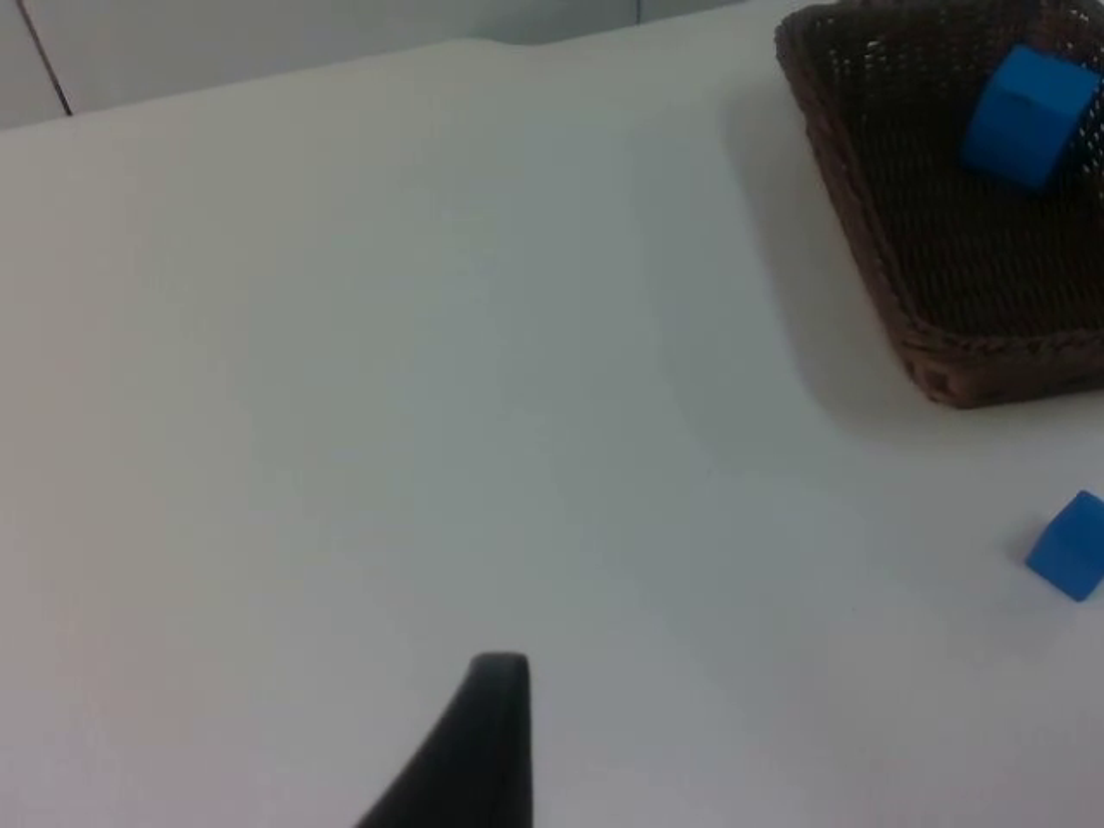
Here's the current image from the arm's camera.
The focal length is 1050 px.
<question>Can I get the width of the big blue cube near column 1032, row 104?
1: 48 millimeters 2: 26 millimeters</question>
<answer>1</answer>
<question>Depth estimate for the big blue cube near column 1032, row 104, please.
1: 557 millimeters 2: 263 millimeters</question>
<answer>1</answer>
